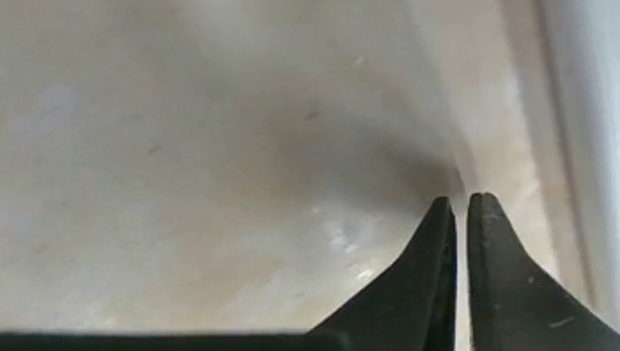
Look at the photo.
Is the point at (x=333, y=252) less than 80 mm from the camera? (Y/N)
N
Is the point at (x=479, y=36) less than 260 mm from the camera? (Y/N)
Y
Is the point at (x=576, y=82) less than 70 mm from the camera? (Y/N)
N
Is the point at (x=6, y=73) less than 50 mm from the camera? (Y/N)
N
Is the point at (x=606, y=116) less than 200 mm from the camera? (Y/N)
Y
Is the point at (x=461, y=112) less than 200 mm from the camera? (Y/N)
Y
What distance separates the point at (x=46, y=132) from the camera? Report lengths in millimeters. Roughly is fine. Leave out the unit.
126
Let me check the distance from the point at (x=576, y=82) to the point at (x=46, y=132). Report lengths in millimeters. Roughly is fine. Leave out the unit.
86
